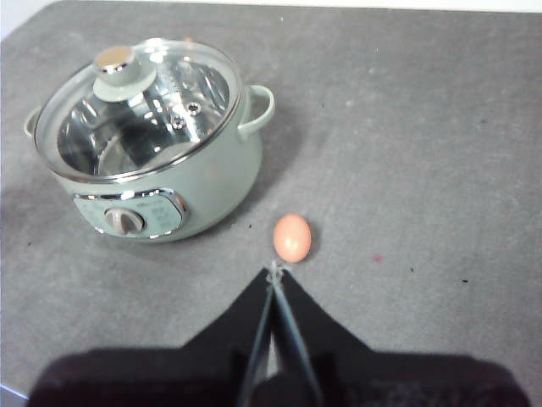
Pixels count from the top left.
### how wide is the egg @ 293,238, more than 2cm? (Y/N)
Y.

